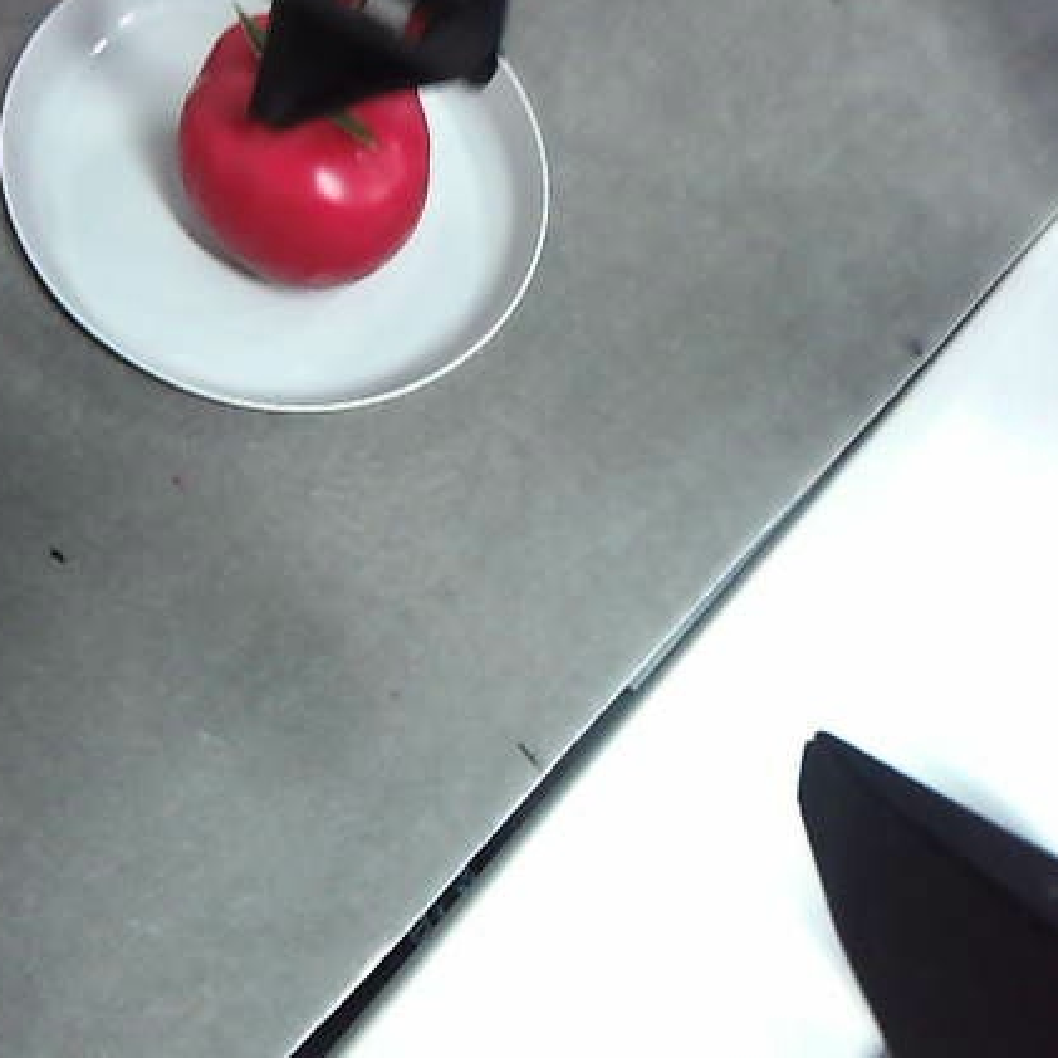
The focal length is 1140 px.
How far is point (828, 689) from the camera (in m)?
0.384
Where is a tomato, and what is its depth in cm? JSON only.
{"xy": [310, 204], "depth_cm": 34.2}
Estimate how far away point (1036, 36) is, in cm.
50.2
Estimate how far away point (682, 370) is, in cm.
41.5
